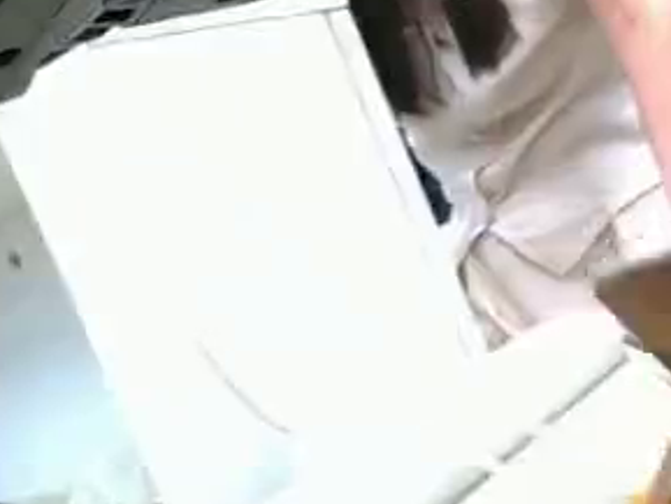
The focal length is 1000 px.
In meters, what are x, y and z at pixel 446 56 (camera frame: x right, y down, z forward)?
(0.093, -0.161, 0.827)

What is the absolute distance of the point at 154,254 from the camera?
0.46 metres

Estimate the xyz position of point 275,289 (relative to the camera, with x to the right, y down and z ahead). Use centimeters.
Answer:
(-2.5, 1.7, 49.2)

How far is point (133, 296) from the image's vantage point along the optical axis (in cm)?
45.3

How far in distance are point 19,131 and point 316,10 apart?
17.5cm

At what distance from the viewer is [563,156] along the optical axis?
830 mm

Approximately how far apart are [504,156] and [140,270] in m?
0.46

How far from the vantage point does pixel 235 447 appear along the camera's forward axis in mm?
461

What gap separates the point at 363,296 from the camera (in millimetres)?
518

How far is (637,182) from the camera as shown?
2.630ft

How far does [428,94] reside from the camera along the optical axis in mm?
848

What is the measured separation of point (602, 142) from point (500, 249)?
0.13m

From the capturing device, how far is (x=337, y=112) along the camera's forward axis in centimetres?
53.9

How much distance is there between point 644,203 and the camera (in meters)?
0.79

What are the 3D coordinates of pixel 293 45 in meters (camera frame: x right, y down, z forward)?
(-0.019, -0.106, 0.534)
